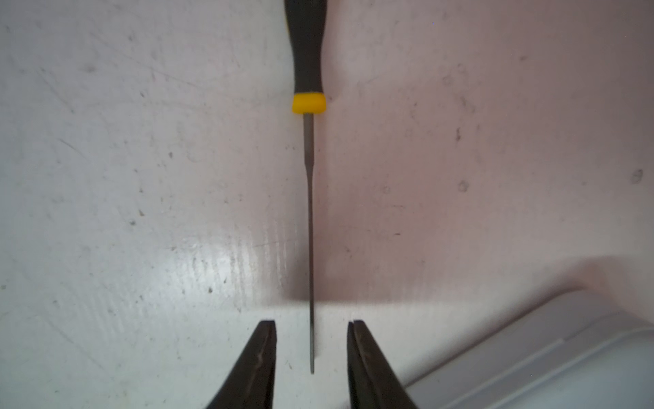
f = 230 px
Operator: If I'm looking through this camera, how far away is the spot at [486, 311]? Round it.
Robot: Around 12 cm.
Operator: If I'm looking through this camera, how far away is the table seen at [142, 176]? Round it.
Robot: Around 10 cm.
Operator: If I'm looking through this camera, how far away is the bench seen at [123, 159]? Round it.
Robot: Around 10 cm.
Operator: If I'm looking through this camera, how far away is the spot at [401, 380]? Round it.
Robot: Around 13 cm.
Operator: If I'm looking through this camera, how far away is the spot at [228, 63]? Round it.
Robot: Around 9 cm.
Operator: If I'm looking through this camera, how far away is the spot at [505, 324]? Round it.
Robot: Around 12 cm.
